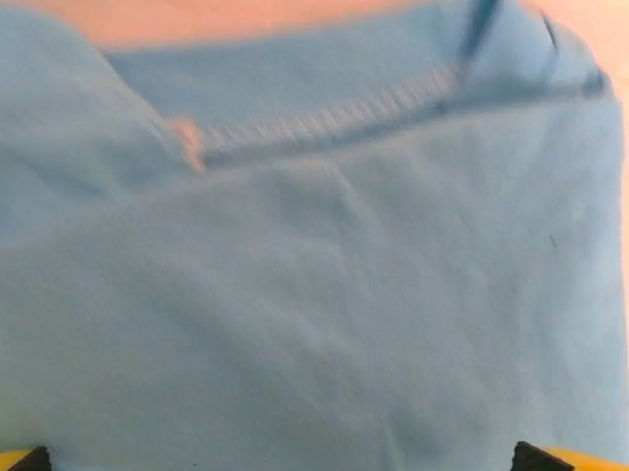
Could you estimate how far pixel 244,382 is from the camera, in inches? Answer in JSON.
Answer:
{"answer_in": 4.3}
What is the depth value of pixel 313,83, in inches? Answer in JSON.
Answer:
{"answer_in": 4.7}
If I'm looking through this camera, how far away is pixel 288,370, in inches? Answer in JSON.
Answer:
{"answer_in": 4.4}
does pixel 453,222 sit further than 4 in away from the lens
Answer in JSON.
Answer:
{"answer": true}
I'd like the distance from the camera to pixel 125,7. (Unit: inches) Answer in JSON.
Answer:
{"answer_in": 4.4}
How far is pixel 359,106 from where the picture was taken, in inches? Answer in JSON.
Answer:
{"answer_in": 4.8}
